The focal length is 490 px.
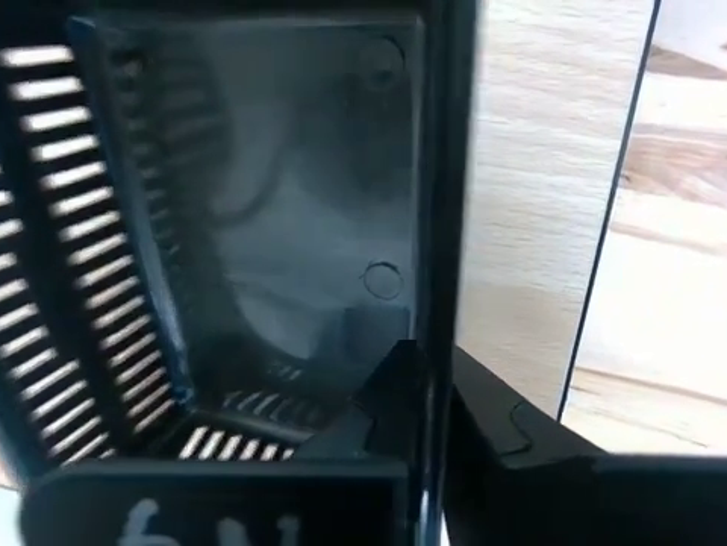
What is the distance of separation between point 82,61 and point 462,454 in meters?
0.162

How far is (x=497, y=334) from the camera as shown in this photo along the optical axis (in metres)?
0.167

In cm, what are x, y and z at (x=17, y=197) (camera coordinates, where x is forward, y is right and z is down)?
(14.0, -9.8, -2.1)

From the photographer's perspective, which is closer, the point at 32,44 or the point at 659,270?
the point at 32,44

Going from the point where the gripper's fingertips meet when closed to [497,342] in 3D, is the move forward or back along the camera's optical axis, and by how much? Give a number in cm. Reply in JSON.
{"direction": "forward", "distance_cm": 5.9}

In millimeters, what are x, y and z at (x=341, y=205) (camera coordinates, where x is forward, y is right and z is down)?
(157, -7, -21)

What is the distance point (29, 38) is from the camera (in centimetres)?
14.2

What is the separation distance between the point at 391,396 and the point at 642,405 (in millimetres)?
181

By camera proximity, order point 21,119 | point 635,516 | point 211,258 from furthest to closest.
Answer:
1. point 211,258
2. point 21,119
3. point 635,516

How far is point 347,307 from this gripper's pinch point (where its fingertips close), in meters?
0.062

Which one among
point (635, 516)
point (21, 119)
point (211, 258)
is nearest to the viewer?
point (635, 516)

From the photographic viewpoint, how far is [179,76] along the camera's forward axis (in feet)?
0.510

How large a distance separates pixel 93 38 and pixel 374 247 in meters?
0.111

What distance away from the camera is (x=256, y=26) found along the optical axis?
14.4 centimetres

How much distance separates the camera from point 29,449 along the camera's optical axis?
14.3cm

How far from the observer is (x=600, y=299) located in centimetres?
20.2

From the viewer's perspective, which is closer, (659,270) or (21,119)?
(21,119)

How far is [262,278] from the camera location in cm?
17.3

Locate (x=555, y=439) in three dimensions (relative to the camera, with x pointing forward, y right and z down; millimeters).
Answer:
(62, 25, 21)

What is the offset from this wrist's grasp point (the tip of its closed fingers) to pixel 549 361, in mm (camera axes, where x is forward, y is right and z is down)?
(57, 50, 12)

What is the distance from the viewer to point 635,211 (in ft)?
0.634

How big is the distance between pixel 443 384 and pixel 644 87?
0.537 ft

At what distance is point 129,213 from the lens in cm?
17.0

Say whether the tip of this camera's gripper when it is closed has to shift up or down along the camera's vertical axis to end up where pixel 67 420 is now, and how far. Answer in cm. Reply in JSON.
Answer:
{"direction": "down", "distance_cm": 2.7}

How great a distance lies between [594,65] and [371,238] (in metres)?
0.087

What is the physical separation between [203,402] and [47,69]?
4.89 inches
